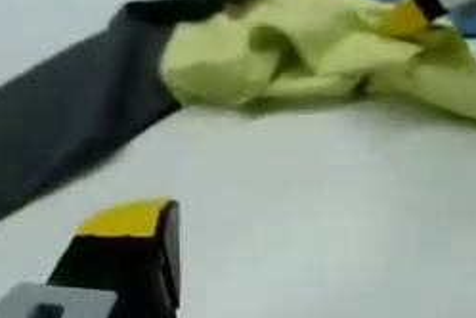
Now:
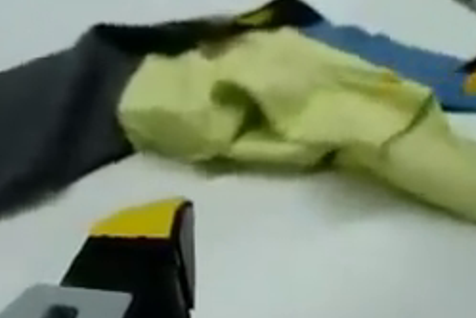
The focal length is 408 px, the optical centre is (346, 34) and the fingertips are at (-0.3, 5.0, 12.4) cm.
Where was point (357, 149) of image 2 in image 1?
[389, 76]
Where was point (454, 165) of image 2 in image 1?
out of view
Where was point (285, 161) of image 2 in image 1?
[323, 94]
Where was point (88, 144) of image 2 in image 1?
[137, 106]
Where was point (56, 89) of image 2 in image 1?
[98, 65]
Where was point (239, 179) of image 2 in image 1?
[282, 115]
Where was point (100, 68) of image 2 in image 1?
[135, 41]
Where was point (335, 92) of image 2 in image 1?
[359, 31]
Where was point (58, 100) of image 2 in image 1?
[101, 75]
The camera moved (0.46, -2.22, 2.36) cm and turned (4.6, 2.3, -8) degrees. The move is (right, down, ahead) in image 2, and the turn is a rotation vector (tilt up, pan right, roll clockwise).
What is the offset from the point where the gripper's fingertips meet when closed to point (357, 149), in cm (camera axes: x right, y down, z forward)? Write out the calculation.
In image 1: (389, 76)
Lens distortion: too large to triangulate
Depth ≈ 25.6 cm
Right of the camera ≈ 0.7 cm
Down from the camera ≈ 7.5 cm
Offset = (right, down, depth) - fingertips = (0.7, 7.5, 25.6) - (-0.3, 5.0, 12.4) = (1.0, 2.5, 13.2) cm
If I closed now, would that point be between the fingertips? no
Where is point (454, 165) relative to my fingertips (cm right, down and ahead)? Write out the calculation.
In image 1: out of view, so can't triangulate
Depth ≈ 31.0 cm
Right of the camera ≈ 8.7 cm
Down from the camera ≈ 10.6 cm
Offset = (right, down, depth) - fingertips = (8.7, 10.6, 31.0) - (-0.3, 5.0, 12.4) = (9.0, 5.6, 18.6) cm
If I closed now, would that point be between the fingertips? no
